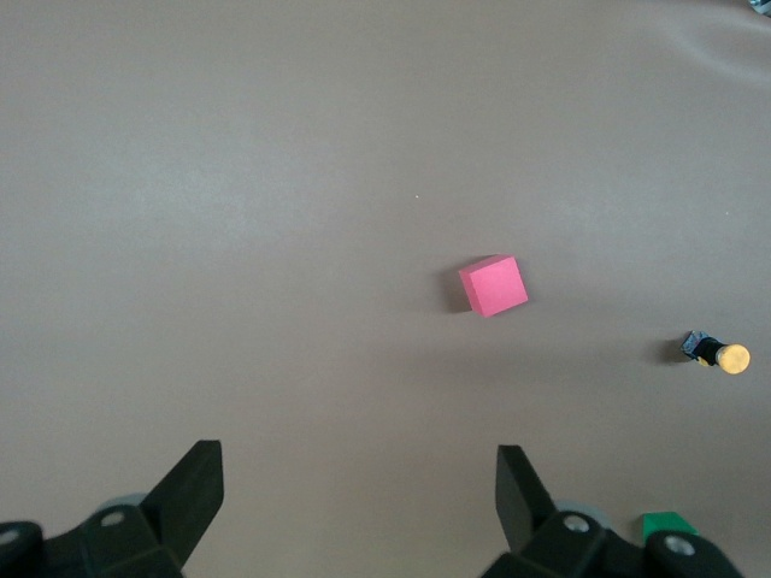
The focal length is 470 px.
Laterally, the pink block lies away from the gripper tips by 5.5 inches to the right.
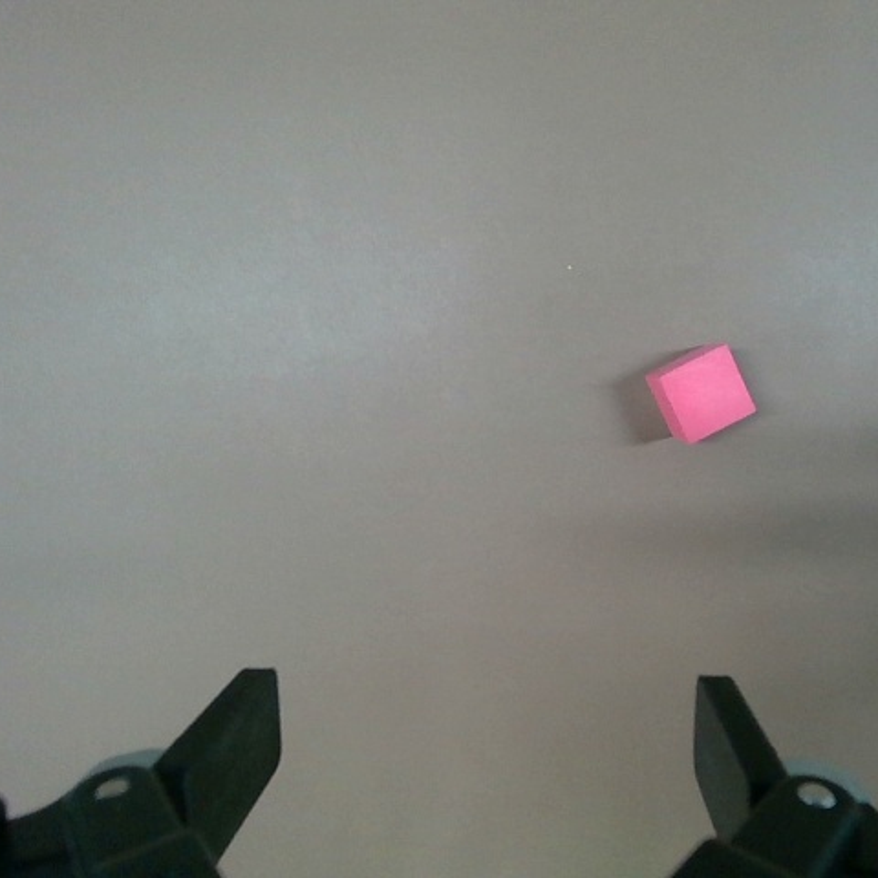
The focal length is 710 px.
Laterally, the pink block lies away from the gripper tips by 5.5 inches to the right.
